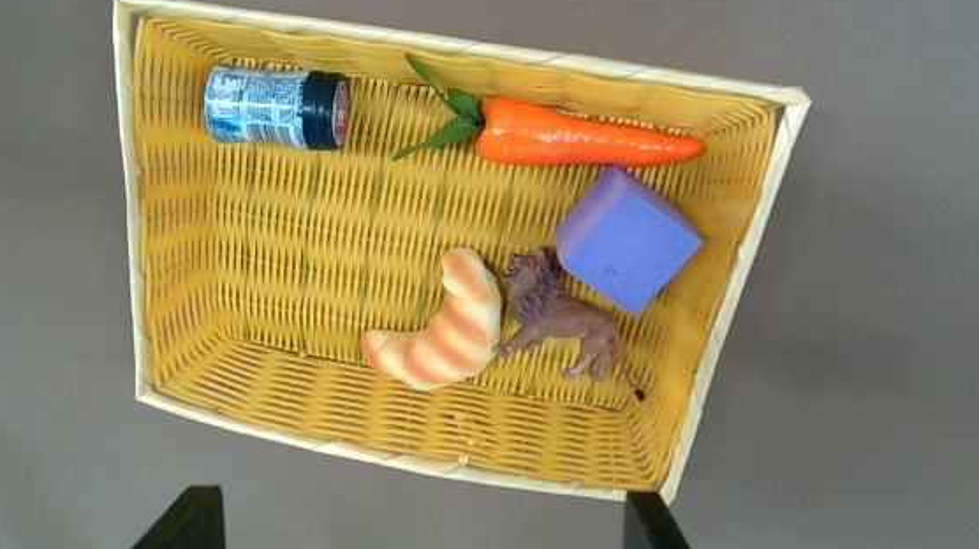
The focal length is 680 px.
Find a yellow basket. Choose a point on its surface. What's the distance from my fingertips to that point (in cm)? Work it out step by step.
Where the fingertips would meet: at (431, 505), depth ≈ 16.4 cm
Yellow basket: at (273, 254), depth ≈ 49.6 cm
Ahead = object depth - fingertip depth = 49.6 - 16.4 = 33.2 cm
Right of the fingertips ≈ -13.6 cm
Down from the fingertips ≈ -6.2 cm
Straight-line distance = √(ahead² + right² + down²) = √(33.2² + (-13.6)² + (-6.2)²) = 36.4 cm
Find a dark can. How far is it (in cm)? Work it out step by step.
Pixel: (273, 106)
Edges: (204, 103), (348, 112)
Size in pixels = √((348 - 204)² + (112 - 103)²) = 144 px
Physical size ≈ 8.5 cm
Distance = focal length × physical size / size in pixels = 680 × 8.5 / 144 = 40.1 cm
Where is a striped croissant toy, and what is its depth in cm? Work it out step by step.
Pixel: (449, 351)
Edges: (398, 377), (494, 279)
Size in pixels = √((494 - 398)² + (377 - 279)²) = 137 px
Physical size ≈ 10.0 cm
Distance = focal length × physical size / size in pixels = 680 × 10.0 / 137 = 49.6 cm
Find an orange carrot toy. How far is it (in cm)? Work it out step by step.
Pixel: (516, 132)
Edges: (455, 113), (703, 143)
Size in pixels = √((703 - 455)² + (143 - 113)²) = 250 px
Physical size ≈ 15.7 cm
Distance = focal length × physical size / size in pixels = 680 × 15.7 / 250 = 42.7 cm
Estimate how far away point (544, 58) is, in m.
0.369
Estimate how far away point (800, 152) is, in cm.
43.8
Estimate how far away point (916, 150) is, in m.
0.430
